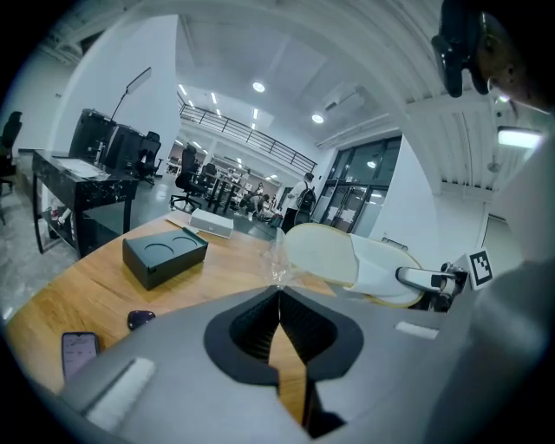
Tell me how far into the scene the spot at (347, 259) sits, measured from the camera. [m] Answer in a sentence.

Along the camera's viewing axis, the spot at (347, 259) is 0.22 m out.

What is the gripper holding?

Nothing clearly visible

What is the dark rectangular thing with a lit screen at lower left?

A phone

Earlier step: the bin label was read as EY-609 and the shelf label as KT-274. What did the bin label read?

EY-609

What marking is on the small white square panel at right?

A black-and-white square marker pattern

